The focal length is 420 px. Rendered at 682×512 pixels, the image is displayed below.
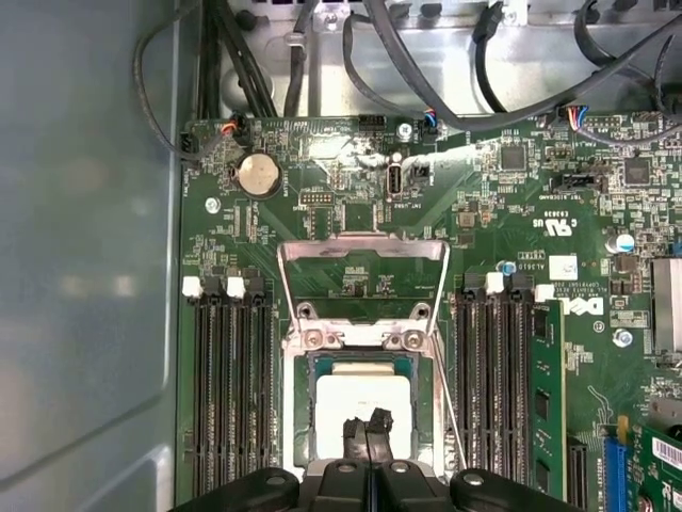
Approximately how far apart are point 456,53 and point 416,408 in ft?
0.597

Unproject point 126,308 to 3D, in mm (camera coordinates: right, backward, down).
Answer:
(-85, -168, 19)

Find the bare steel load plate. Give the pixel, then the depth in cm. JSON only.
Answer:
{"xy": [362, 249], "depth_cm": 20.0}

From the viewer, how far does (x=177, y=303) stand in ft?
0.679

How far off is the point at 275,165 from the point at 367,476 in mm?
145

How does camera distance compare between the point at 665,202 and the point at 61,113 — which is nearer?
the point at 61,113

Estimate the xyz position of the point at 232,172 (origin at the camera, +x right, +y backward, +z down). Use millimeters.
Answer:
(-52, -204, -43)

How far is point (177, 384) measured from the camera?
20.5 centimetres

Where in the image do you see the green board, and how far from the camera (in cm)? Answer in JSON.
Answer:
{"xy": [321, 171], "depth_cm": 20.9}

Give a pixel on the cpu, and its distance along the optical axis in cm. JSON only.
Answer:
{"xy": [347, 397], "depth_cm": 19.3}

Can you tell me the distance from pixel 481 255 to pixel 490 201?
0.027 meters

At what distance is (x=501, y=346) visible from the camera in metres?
0.196

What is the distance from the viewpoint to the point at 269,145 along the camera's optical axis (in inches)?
8.30

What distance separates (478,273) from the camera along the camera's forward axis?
199 millimetres

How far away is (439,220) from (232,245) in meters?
0.102

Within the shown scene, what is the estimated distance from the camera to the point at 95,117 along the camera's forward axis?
149mm

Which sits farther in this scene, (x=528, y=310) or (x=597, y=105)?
(x=597, y=105)

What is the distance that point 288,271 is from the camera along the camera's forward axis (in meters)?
0.205

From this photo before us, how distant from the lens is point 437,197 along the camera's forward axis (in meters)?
0.205
